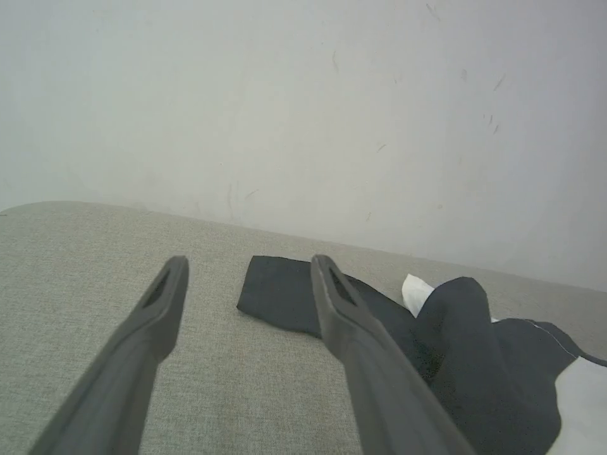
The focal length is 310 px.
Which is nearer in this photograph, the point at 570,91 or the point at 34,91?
the point at 34,91

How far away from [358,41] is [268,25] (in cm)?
13.3

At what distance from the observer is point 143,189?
0.53 metres

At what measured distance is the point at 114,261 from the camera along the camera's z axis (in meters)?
0.29

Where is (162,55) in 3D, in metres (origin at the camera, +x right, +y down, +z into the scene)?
(-0.206, -0.254, 0.429)

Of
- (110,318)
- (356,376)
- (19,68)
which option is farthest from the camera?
(19,68)

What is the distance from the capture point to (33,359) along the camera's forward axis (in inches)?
7.32

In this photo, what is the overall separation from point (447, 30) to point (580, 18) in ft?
0.67

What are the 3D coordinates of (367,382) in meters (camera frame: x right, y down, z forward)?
(0.013, 0.032, 0.066)

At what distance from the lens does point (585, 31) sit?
1.616 ft

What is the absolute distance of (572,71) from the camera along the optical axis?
20.53 inches

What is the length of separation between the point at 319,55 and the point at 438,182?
0.31 m

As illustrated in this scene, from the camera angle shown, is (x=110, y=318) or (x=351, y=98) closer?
(x=110, y=318)

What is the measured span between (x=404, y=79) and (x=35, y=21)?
55.0 centimetres

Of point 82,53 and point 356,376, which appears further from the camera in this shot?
point 82,53

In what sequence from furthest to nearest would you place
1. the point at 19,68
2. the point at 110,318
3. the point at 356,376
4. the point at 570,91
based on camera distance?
the point at 570,91 → the point at 19,68 → the point at 110,318 → the point at 356,376

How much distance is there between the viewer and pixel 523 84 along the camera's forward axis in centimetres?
52.4

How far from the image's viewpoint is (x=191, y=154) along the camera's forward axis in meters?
0.51

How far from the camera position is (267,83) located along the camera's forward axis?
0.47m

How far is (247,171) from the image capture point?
21.19 inches

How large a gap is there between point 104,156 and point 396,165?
50.4cm

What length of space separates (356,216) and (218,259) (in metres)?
0.34

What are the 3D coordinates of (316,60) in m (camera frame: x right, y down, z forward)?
(0.019, -0.248, 0.464)
